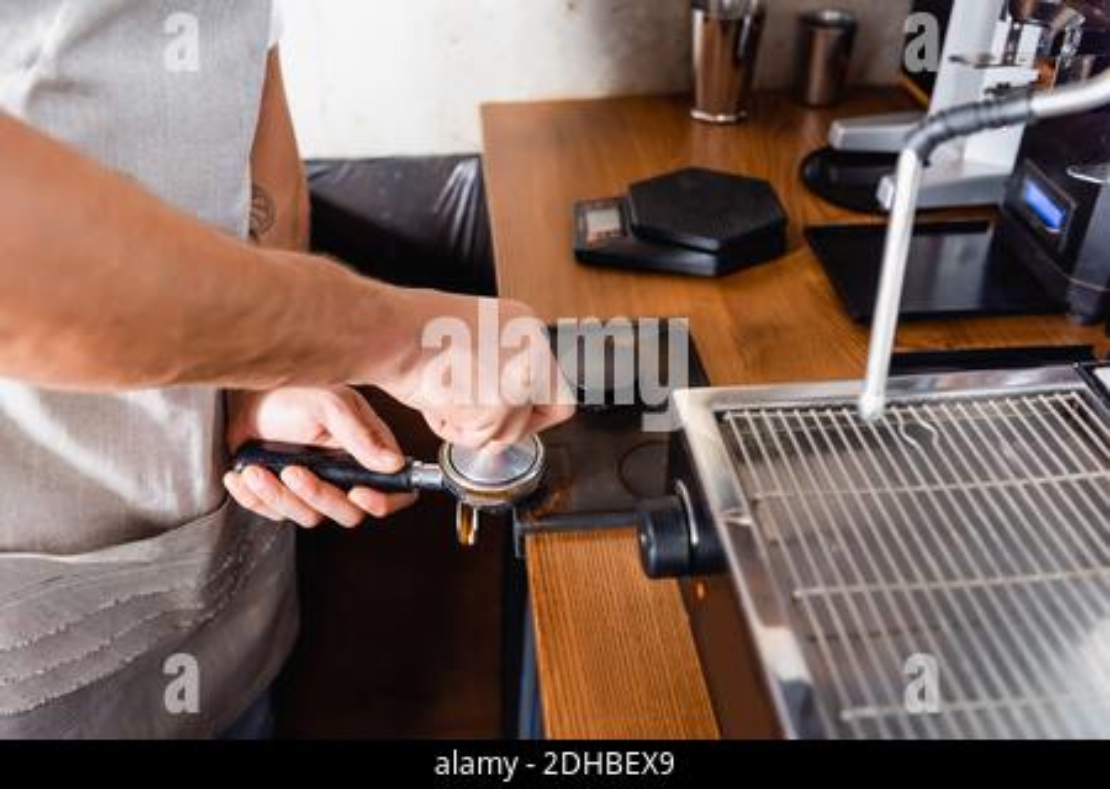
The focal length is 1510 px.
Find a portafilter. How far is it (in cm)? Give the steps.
Pixel: (442, 477)
Edges: (235, 459), (538, 484)
Size in the image = sqrt((538 - 235)^2 + (484 - 459)^2) = 304 px
Actual size ≈ 20.4 cm
Depth = focal length * actual size / size in the image = 1510 * 20.4 / 304 = 101.3 cm
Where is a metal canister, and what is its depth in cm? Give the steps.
Pixel: (825, 55)
Edges: (815, 104), (832, 8)
Size in the image = sqrt((832 - 815)^2 + (104 - 8)^2) = 97 px
Actual size ≈ 9.8 cm
Depth = focal length * actual size / size in the image = 1510 * 9.8 / 97 = 152.6 cm
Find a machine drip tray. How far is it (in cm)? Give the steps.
Pixel: (931, 272)
Edges: (815, 252), (1061, 306)
Size in the image = sqrt((1061 - 815)^2 + (306 - 252)^2) = 252 px
Actual size ≈ 20.6 cm
Depth = focal length * actual size / size in the image = 1510 * 20.6 / 252 = 123.4 cm
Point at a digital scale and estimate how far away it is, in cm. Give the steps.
Pixel: (684, 225)
Edges: (575, 233), (785, 218)
Size in the image = sqrt((785 - 575)^2 + (233 - 218)^2) = 211 px
Actual size ≈ 17.5 cm
Depth = focal length * actual size / size in the image = 1510 * 17.5 / 211 = 125.2 cm
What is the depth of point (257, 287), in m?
0.864
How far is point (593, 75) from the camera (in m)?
1.575
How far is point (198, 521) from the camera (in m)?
1.127
